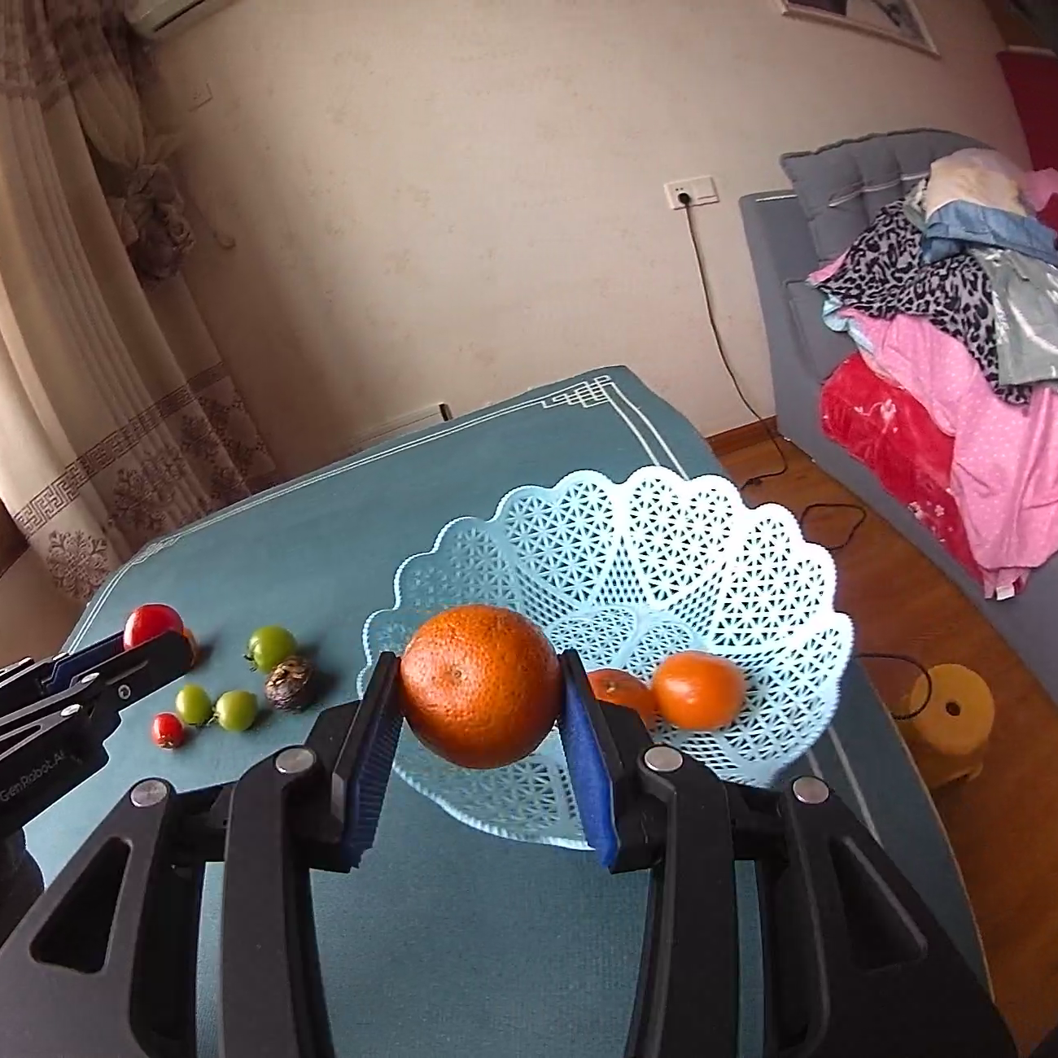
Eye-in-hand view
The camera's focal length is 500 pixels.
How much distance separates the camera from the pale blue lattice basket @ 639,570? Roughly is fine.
28 centimetres.
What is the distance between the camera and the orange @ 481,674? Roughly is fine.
10 centimetres.
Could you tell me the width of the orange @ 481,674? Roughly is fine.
3 centimetres.
